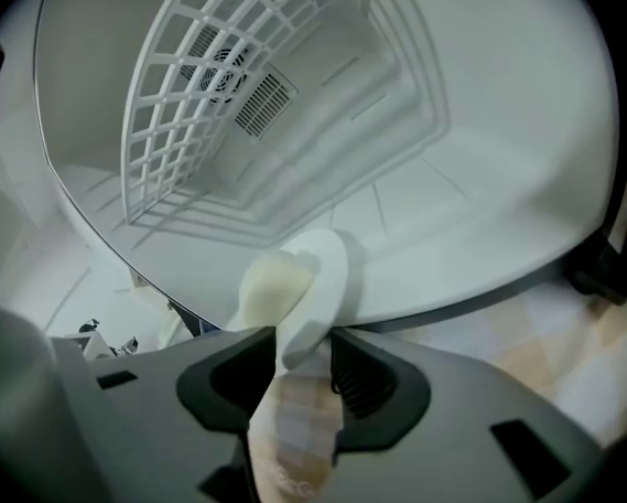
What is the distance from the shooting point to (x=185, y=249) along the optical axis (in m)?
0.204

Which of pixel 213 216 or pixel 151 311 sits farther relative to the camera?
pixel 151 311

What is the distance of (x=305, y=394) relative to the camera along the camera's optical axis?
0.130 m

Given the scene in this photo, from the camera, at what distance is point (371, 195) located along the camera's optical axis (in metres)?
0.177

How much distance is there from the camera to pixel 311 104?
171 mm

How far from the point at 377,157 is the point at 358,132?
1.59 inches

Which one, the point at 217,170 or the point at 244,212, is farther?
the point at 244,212

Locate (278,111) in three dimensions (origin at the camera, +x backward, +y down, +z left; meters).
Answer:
(-0.182, -0.189, 0.045)

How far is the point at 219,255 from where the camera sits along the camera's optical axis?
0.244m

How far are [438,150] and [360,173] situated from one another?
0.104m

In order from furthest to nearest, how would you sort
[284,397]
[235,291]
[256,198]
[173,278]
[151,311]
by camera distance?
1. [151,311]
2. [256,198]
3. [235,291]
4. [173,278]
5. [284,397]

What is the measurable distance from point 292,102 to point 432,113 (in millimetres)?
175

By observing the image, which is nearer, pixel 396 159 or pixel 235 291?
pixel 396 159

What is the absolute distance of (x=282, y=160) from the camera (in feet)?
0.756

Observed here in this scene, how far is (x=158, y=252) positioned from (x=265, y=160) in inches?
8.17

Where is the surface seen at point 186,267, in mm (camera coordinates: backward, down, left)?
(-198, 24, 179)

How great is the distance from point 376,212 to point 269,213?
0.685 feet

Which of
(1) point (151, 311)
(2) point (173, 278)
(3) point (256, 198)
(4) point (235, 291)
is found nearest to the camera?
(2) point (173, 278)

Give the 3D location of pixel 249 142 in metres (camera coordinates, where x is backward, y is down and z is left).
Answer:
(-0.217, -0.168, 0.097)

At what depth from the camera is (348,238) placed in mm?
158

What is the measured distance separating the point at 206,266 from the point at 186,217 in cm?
8.6

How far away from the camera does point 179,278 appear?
186 mm

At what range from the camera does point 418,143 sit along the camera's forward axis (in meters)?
0.168
